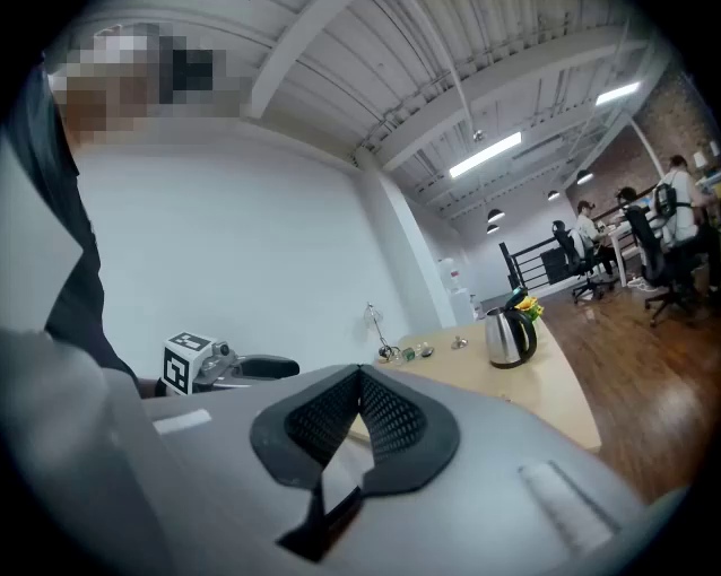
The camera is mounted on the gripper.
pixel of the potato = No potato visible
